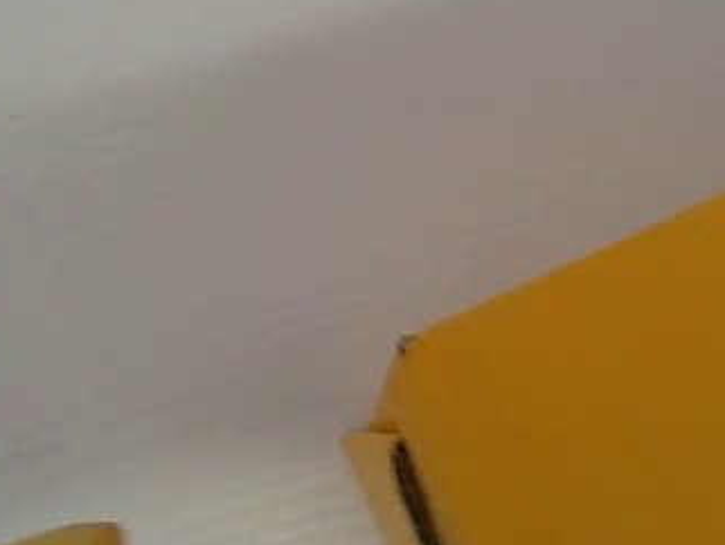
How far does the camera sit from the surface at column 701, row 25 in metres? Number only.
0.217
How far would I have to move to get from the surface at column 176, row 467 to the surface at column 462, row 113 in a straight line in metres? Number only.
0.102
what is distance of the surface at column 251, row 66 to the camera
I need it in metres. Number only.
0.203
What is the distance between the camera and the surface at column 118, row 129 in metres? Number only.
0.198
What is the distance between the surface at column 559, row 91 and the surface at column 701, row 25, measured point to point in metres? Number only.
0.040
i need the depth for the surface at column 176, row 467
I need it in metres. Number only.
0.187
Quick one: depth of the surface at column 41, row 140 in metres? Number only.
0.195
